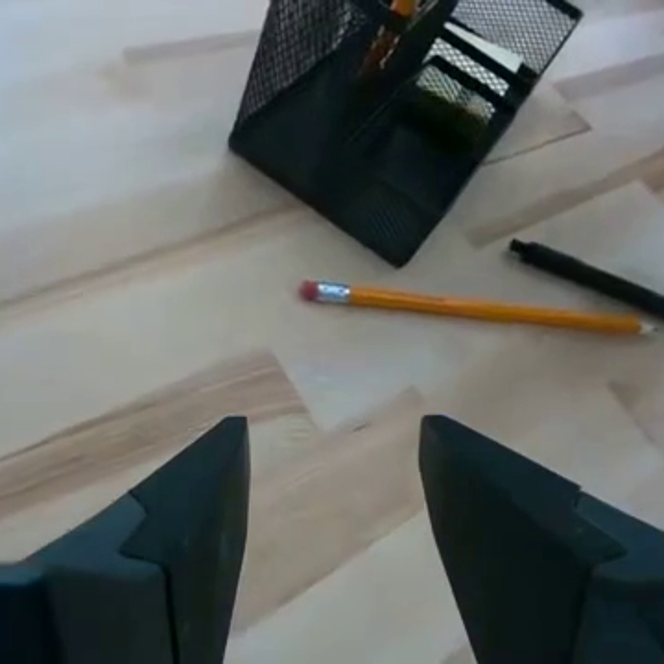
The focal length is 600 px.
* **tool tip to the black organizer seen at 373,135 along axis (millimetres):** 238
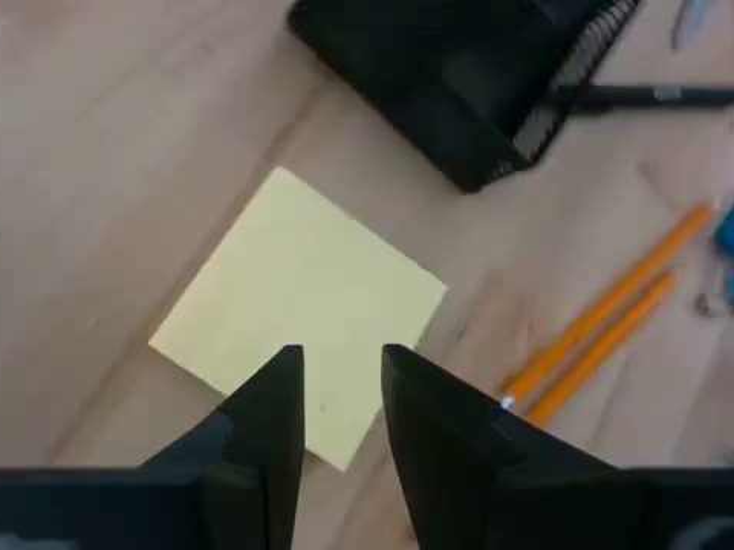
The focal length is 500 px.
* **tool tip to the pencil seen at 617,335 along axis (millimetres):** 111
